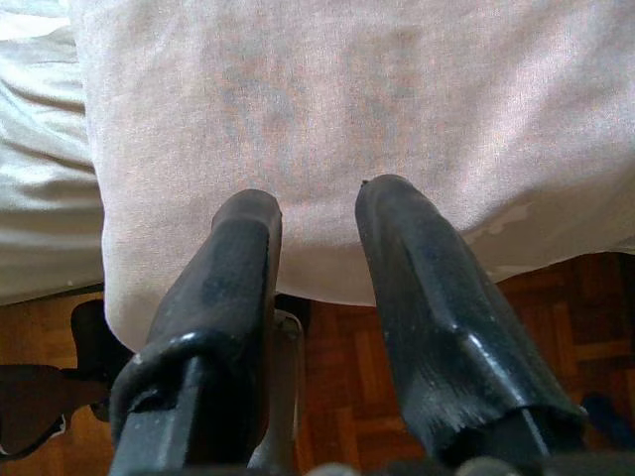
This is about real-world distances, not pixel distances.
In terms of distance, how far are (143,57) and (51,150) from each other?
0.112 m

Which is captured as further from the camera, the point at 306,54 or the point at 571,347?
the point at 571,347

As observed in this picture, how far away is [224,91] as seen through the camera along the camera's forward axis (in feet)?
0.509

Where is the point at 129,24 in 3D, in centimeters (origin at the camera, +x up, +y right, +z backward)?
(8.4, -7.6, -16.2)

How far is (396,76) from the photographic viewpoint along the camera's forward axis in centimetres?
15.5

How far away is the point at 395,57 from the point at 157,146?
0.100 m

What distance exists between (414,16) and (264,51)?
0.191 ft

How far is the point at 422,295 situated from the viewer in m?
0.060

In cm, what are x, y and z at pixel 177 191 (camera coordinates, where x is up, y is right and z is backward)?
(1.6, -5.6, -15.9)

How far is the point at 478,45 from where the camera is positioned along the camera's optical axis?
0.152 meters

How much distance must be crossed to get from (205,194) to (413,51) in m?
0.098

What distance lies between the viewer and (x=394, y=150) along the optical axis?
155 millimetres

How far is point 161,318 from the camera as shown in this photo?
0.062m

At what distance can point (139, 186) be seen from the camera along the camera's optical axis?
6.44 inches

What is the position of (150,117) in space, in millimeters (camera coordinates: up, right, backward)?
(46, -68, -163)

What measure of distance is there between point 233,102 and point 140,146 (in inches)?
1.72

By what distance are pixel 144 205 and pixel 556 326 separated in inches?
32.45

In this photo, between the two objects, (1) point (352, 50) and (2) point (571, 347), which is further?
(2) point (571, 347)

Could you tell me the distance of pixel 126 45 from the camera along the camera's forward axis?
164mm

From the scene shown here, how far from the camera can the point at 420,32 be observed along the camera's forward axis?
0.500 feet
